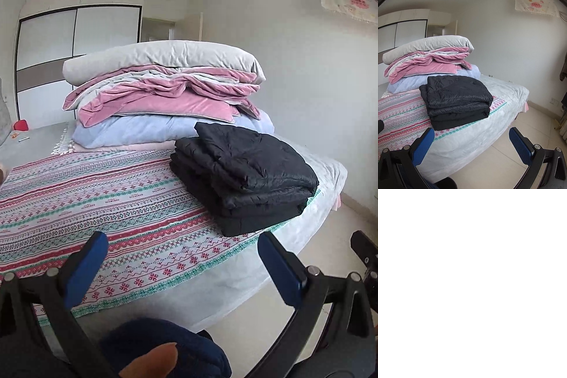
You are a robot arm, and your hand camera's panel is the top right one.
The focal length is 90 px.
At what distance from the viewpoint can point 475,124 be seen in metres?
0.43

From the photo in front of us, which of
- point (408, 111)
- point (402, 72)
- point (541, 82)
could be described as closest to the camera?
point (408, 111)

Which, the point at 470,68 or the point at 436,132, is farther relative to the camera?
the point at 470,68

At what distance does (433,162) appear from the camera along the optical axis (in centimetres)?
26.5

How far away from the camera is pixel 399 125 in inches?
13.09

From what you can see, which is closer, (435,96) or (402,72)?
(435,96)

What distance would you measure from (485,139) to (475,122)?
0.519ft

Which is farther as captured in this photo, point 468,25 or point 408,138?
point 468,25

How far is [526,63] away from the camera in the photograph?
1.35 metres

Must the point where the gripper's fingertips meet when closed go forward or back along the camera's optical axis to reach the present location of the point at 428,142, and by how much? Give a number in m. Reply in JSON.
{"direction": "back", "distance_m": 0.037}

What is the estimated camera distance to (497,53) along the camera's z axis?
1663 millimetres

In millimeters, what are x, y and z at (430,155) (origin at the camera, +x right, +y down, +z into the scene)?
(-156, 222, 252)

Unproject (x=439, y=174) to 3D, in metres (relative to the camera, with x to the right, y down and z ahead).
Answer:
(-0.176, 0.413, 0.307)

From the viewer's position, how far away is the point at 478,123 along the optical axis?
43.9 centimetres

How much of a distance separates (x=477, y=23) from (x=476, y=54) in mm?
825

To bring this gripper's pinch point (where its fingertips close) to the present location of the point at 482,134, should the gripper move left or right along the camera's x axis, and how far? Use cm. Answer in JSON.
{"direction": "right", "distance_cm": 5.1}

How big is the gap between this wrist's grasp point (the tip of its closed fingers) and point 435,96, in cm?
23.2

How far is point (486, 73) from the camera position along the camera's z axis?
79.53 inches

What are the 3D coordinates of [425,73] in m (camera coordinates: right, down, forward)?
(-0.388, -0.183, 0.671)

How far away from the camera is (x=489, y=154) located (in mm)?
671

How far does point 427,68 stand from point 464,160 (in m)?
0.73

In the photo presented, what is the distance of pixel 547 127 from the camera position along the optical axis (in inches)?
39.60

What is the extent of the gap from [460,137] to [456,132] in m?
0.03

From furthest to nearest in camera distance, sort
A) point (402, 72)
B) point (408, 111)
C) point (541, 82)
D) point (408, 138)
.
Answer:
point (541, 82)
point (402, 72)
point (408, 111)
point (408, 138)

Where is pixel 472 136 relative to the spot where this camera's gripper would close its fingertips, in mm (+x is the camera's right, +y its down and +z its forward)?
(-3, 151, 265)

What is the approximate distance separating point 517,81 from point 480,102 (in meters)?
1.47

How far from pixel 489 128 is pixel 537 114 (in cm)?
134.7
